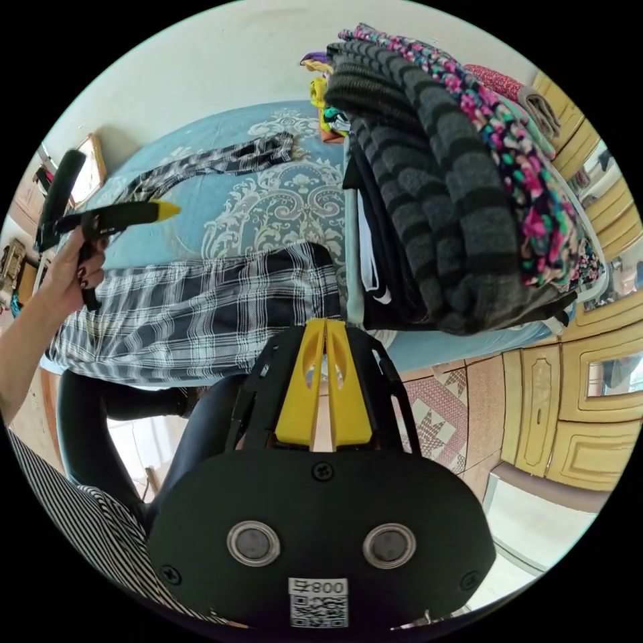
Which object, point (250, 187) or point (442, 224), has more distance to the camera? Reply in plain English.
Point (250, 187).
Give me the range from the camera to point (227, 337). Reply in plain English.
Looks like 23.3 cm.
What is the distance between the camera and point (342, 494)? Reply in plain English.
The depth is 3.9 cm.
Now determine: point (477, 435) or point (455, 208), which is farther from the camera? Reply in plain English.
Point (477, 435) is further away.
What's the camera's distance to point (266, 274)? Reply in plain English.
About 26.0 cm from the camera.
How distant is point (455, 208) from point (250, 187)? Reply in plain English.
Close to 39.6 cm.
